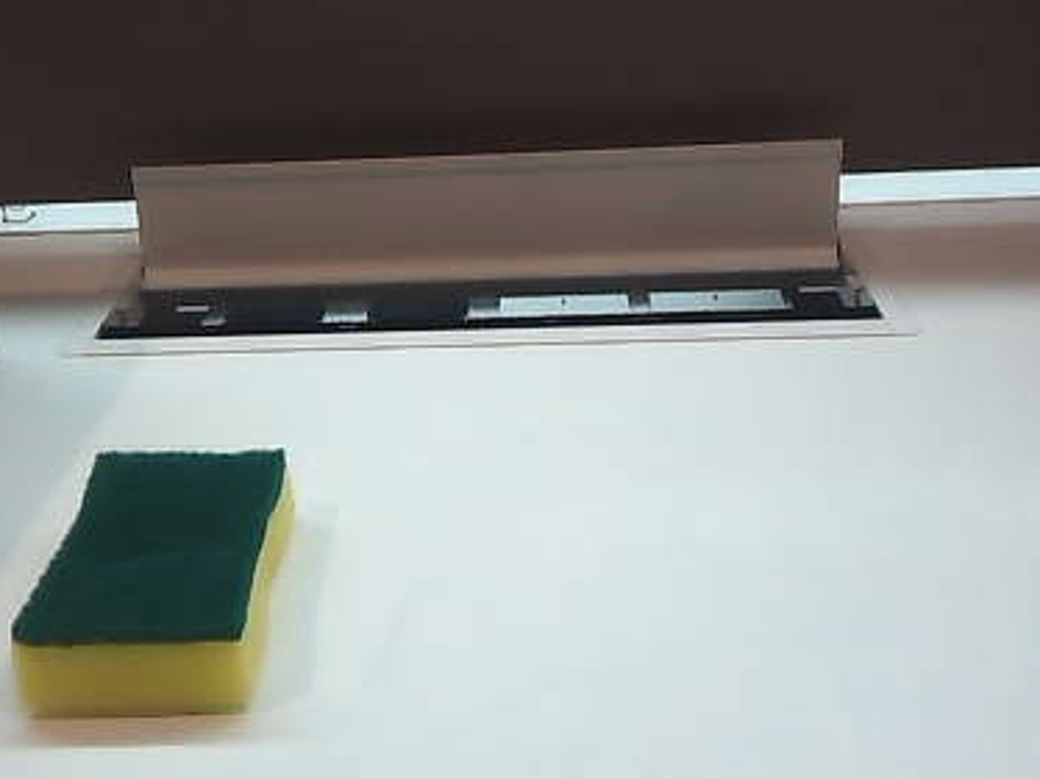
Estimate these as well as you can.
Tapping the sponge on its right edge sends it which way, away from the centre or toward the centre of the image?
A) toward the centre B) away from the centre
B) away from the centre
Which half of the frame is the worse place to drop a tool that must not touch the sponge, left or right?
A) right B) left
B) left
